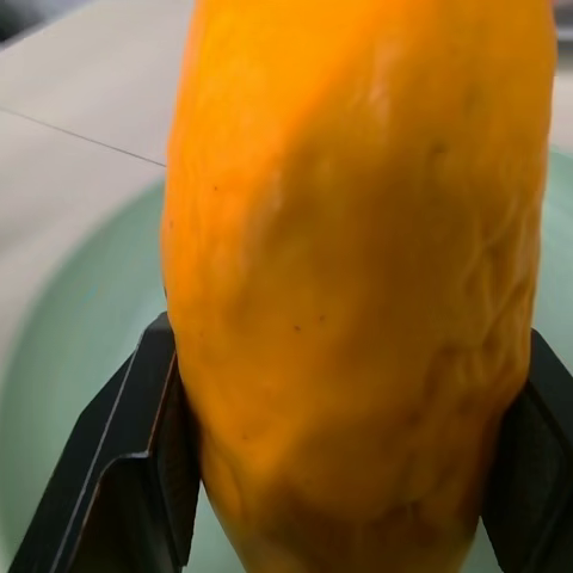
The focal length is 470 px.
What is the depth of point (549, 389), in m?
0.06
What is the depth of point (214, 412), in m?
0.06
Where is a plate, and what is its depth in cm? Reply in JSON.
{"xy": [51, 395], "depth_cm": 14.4}
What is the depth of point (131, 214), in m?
0.20
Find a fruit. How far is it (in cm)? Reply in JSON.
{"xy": [355, 288], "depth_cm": 5.2}
